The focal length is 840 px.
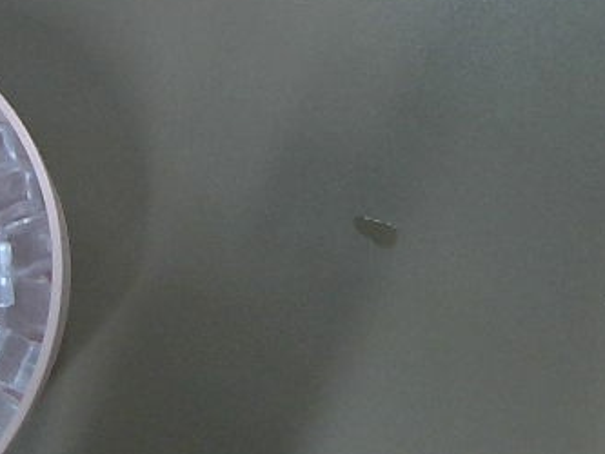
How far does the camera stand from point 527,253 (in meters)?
0.391

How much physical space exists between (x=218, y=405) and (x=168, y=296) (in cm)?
5.4

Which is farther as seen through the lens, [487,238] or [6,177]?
[487,238]

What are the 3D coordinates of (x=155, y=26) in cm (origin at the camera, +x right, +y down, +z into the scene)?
(-7.2, -9.8, 40.4)

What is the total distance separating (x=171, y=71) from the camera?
402 mm

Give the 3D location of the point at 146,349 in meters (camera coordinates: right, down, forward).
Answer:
(-0.071, 0.055, 0.391)

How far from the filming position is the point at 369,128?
1.305ft

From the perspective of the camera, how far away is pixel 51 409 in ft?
1.278

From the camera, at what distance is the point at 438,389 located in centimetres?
38.7

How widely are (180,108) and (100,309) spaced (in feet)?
0.331

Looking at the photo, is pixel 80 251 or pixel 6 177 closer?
pixel 6 177

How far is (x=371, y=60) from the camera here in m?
0.401

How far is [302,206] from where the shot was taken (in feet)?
1.297

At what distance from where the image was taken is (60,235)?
0.307 metres

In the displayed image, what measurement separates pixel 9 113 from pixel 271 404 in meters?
0.174

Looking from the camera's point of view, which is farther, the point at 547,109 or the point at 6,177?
the point at 547,109

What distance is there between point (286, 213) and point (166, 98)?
0.263ft

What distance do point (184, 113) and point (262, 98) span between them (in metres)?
0.038

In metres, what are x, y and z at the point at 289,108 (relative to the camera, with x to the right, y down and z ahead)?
(-0.006, -0.057, 0.399)

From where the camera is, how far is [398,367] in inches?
15.27

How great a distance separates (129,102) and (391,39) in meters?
0.130
